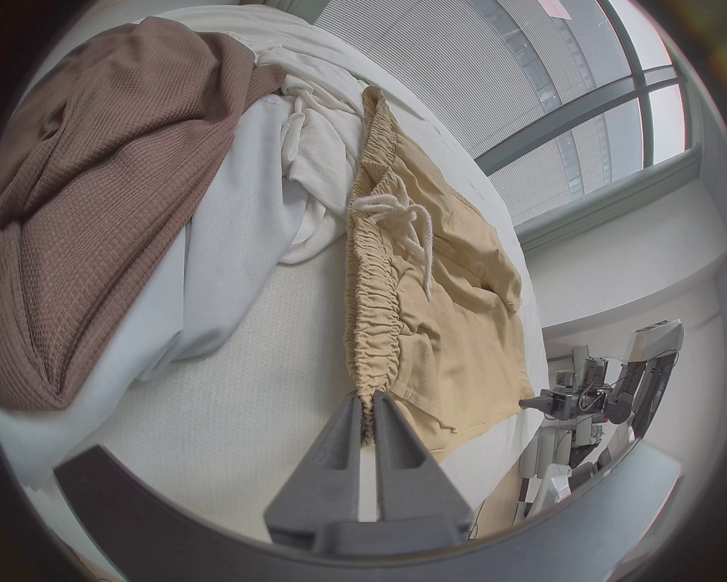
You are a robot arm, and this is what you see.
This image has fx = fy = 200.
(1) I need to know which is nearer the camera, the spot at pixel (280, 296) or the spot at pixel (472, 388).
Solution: The spot at pixel (280, 296)
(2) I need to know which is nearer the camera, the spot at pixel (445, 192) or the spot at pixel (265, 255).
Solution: The spot at pixel (265, 255)
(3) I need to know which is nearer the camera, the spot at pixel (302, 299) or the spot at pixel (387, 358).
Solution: The spot at pixel (387, 358)
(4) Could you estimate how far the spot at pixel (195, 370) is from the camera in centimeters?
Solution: Roughly 7.3 centimeters
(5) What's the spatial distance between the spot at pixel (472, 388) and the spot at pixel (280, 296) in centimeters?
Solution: Roughly 21.9 centimeters
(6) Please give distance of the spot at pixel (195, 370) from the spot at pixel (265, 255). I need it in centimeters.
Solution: Roughly 7.1 centimeters
